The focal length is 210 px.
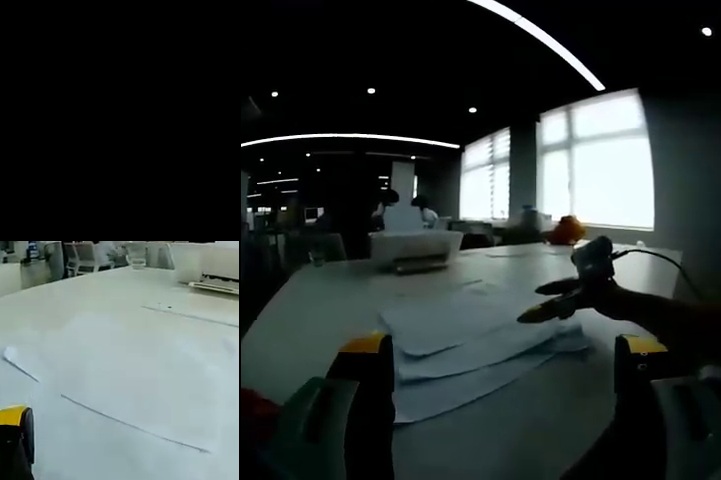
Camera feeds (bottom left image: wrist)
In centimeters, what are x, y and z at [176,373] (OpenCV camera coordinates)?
(6.5, 1.6, 23.4)

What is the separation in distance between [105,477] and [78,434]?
0.156ft

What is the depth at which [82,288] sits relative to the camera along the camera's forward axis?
2.006 feet

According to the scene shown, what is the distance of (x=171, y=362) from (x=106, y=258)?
303.5cm

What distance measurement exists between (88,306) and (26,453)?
0.41 metres

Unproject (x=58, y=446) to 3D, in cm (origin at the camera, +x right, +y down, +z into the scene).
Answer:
(-5.0, 7.2, 15.4)

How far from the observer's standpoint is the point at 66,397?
20.5cm

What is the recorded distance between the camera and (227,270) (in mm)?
558

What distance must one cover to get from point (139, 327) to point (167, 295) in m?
0.23

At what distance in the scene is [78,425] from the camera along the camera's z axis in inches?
6.88

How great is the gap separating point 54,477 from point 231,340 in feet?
0.99

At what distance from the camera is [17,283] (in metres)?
1.78

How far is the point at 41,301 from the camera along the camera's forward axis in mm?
506

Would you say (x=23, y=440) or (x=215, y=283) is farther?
(x=215, y=283)

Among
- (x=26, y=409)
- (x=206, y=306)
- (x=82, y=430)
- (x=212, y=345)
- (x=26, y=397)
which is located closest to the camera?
(x=26, y=409)

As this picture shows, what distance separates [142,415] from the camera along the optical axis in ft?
0.60

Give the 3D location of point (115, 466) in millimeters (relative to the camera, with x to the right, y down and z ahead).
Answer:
(-5, 80, 139)

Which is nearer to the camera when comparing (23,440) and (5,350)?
(23,440)

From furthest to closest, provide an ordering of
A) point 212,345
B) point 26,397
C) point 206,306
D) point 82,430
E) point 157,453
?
point 206,306 → point 212,345 → point 26,397 → point 82,430 → point 157,453

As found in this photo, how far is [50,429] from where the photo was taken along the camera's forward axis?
170 mm

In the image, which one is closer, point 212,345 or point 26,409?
point 26,409

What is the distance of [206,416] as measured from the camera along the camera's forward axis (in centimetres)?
17.3

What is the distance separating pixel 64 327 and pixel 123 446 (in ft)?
0.86
